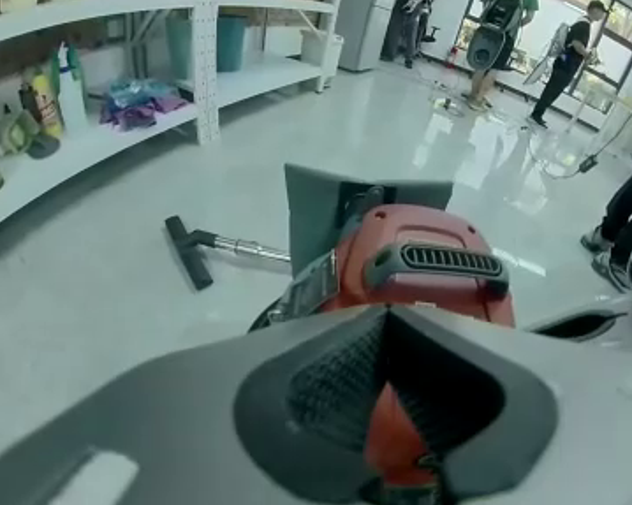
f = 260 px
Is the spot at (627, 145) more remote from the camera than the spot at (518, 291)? yes
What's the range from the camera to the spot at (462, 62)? 126.2 in
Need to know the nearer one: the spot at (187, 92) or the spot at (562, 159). the spot at (187, 92)
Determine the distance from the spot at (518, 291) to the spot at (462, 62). 177.0 in
